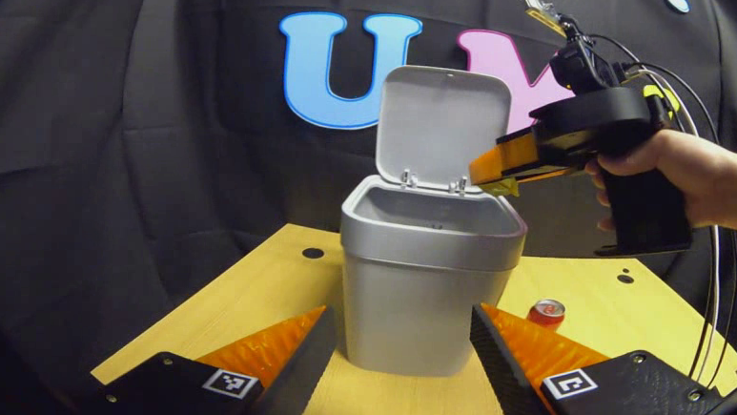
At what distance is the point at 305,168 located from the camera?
0.783 metres

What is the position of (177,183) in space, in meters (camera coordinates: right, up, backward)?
(-0.574, 0.061, -0.784)

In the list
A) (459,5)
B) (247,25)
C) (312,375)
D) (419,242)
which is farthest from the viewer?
(247,25)

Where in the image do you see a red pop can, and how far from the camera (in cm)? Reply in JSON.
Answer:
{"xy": [545, 314], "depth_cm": 39.9}

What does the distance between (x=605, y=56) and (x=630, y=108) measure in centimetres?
65.3

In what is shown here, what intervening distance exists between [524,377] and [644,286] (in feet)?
2.848

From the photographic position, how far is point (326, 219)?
858mm

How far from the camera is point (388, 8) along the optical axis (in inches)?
21.61

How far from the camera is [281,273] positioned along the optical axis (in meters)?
0.663

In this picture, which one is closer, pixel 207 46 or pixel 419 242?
pixel 419 242

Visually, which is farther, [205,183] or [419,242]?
[205,183]

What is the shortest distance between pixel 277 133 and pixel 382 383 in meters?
0.673

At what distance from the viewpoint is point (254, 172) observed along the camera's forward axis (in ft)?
2.695

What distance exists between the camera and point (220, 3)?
0.574 m

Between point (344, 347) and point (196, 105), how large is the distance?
2.508 feet

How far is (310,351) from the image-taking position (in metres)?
0.118

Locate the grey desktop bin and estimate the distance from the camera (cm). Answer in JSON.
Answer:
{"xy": [421, 271], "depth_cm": 31.1}

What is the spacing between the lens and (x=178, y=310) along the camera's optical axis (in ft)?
1.574

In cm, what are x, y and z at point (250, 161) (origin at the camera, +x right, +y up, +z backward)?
(-33.6, 13.7, -80.5)
